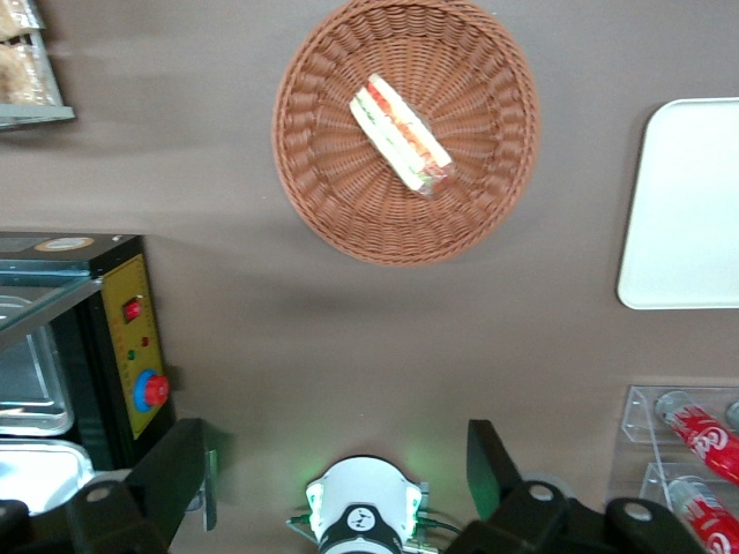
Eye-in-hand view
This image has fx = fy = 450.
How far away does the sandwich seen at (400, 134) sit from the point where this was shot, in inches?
17.9 in.
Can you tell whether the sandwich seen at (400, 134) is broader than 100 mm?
No.
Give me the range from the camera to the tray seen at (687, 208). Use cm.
56.5 cm.
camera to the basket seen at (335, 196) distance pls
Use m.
0.562 m.
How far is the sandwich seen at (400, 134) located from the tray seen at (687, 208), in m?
0.393 m.
